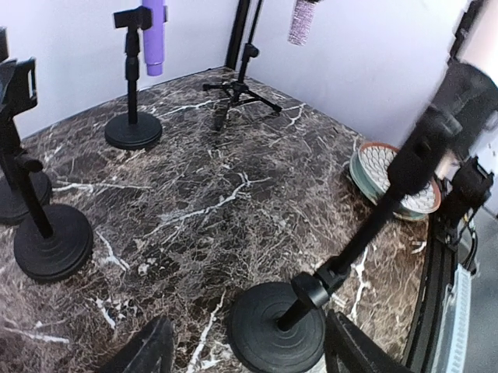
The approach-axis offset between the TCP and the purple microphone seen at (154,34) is 31.1 cm.
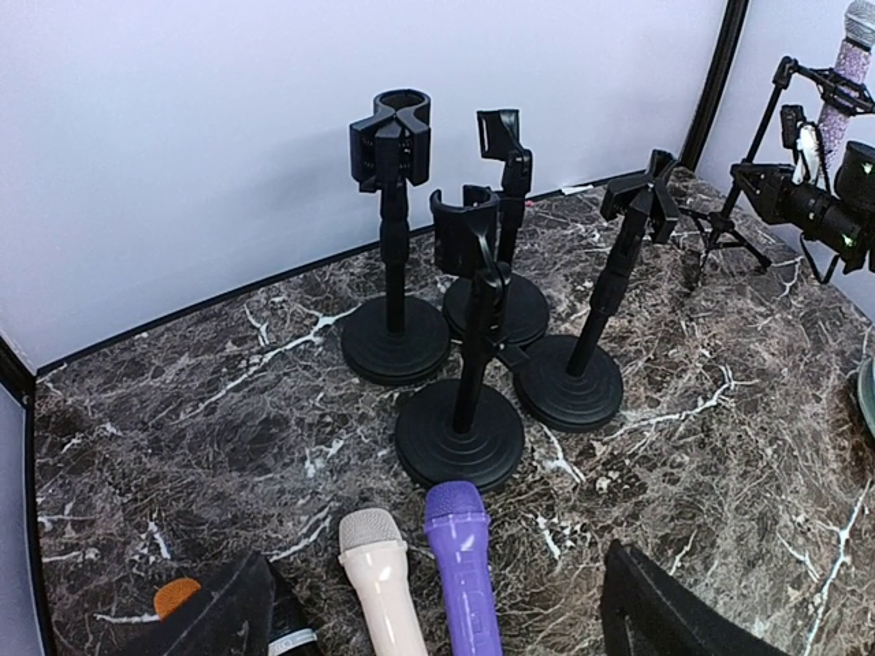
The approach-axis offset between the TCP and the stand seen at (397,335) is 35.1 cm.
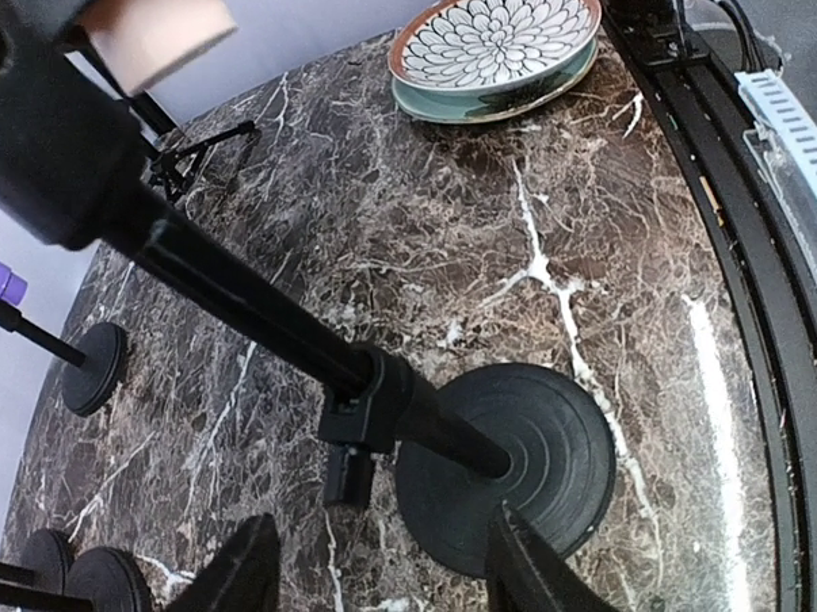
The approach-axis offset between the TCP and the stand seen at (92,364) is 28.5 cm.
